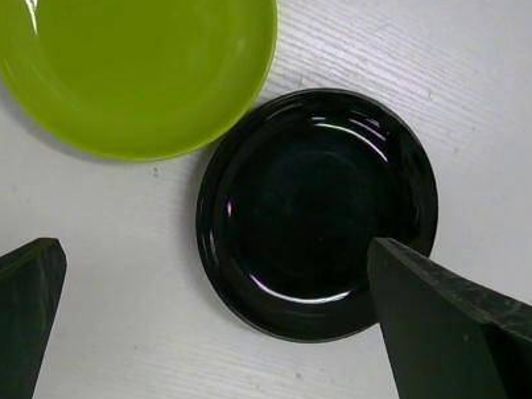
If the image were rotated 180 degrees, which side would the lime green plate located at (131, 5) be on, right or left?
right
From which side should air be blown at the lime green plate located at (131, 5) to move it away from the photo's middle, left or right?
right
